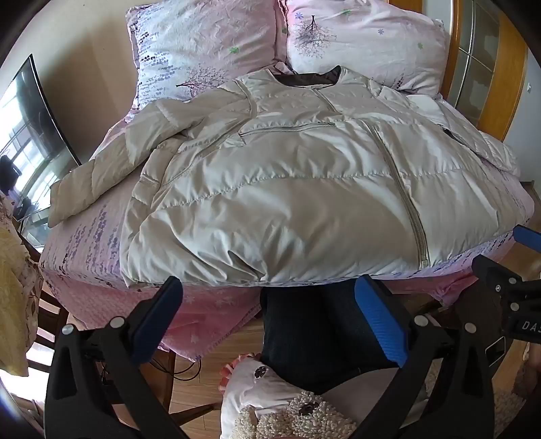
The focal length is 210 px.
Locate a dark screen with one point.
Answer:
(30, 135)

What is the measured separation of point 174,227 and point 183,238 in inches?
0.82

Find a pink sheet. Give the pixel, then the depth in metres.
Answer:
[202,314], 0.460 metres

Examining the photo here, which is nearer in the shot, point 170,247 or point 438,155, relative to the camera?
point 170,247

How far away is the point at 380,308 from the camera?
7.8 cm

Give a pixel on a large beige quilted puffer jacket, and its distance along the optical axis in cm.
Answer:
(287, 189), 17.3 cm

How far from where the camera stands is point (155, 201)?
0.209 m

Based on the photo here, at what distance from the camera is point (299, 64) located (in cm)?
46.6

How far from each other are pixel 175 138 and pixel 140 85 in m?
0.392

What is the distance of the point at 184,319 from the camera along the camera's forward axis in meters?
0.427

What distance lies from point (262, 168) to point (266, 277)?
10.5cm

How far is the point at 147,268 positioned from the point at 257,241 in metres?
0.099

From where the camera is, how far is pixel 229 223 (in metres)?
0.144

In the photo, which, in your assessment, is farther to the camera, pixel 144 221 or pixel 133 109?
pixel 133 109

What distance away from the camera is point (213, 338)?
0.465 m

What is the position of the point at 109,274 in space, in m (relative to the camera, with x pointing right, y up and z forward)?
(-0.202, -0.067, 0.199)

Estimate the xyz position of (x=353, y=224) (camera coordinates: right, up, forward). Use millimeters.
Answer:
(63, -2, 148)

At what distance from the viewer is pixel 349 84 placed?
426 mm

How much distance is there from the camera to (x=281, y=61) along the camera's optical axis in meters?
0.489

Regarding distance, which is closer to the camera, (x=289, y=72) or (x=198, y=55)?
(x=198, y=55)
